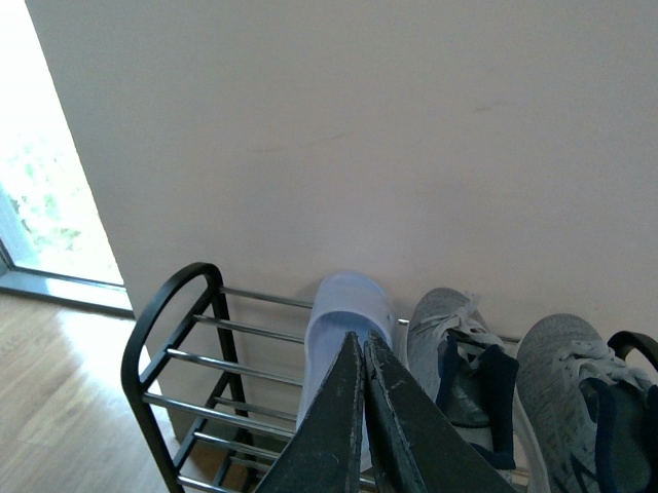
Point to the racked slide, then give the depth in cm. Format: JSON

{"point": [348, 299], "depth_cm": 43.5}

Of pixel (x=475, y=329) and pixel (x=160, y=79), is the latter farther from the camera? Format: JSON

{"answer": true}

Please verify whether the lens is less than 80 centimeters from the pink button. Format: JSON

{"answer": null}

